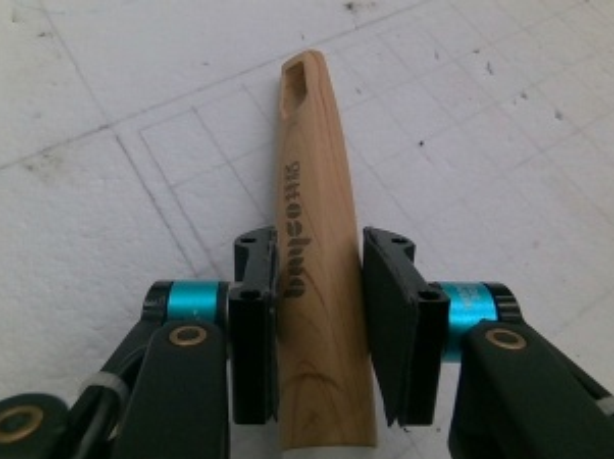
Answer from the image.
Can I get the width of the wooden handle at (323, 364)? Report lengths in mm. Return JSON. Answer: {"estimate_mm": 17}
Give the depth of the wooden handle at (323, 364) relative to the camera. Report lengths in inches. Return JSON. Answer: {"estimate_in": 3.2}
